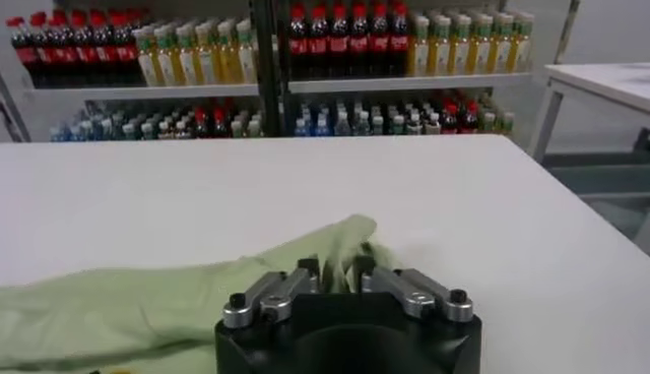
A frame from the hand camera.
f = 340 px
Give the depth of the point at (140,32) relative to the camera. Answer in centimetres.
approximately 116 cm
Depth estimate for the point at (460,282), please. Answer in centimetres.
approximately 29 cm
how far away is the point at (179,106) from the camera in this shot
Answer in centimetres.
approximately 150 cm
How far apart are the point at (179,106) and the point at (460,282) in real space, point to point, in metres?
approximately 1.51 m
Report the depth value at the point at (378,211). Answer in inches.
approximately 15 in
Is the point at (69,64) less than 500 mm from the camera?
no
